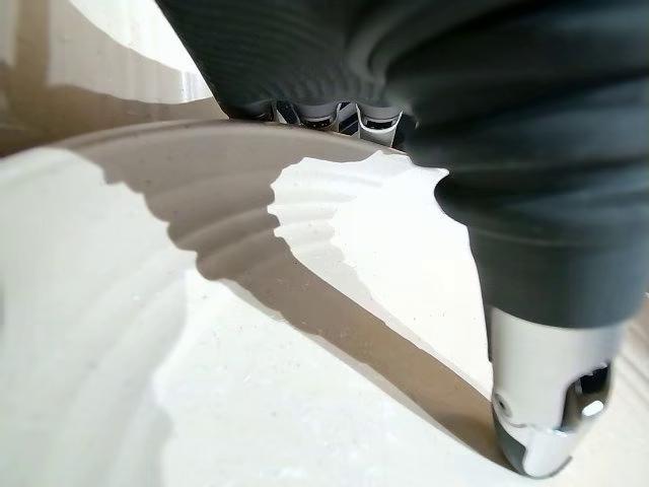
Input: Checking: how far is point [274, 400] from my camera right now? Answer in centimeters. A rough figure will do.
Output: Around 9 cm.
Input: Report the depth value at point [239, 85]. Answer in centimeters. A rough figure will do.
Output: Around 9 cm.
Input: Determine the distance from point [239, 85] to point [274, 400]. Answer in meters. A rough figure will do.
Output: Around 0.09 m.
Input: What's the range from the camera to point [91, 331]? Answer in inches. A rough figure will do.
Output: Around 3 in.
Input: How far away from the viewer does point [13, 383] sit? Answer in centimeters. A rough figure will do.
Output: Around 7 cm.
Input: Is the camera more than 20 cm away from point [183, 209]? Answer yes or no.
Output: No.
